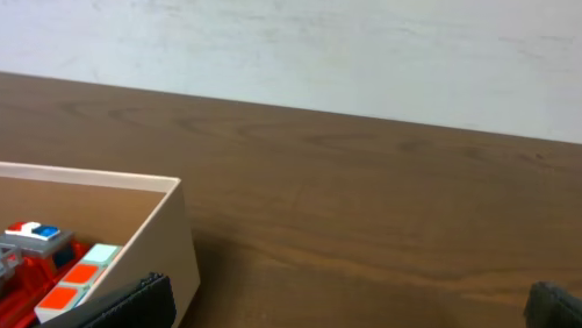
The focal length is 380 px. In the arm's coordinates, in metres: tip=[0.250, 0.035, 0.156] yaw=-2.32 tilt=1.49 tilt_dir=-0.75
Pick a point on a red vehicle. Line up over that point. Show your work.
Red vehicle: pixel (28, 257)
Going straight down, the gripper lands: below the image
Offset right in the image ≈ -0.198 m
Offset up in the image ≈ 0.108 m
Image right, in the arm's axes = (cos(yaw), sin(yaw)) = (cos(-2.32), sin(-2.32)) = (-0.681, -0.732)
Image up, in the arm's axes = (-sin(yaw), cos(yaw)) = (0.732, -0.681)
Move = offset right * image right + offset up * image up = -0.198 * (-0.681, -0.732) + 0.108 * (0.732, -0.681) = (0.214, 0.071) m
New position = tip + move = (0.250, 0.035) + (0.214, 0.071) = (0.464, 0.106) m
Distance to move = sqrt(0.214^2 + 0.071^2) = 0.225 m
Lined up before the move (within 0.02 m)? 0.225 >= 0.02, so no
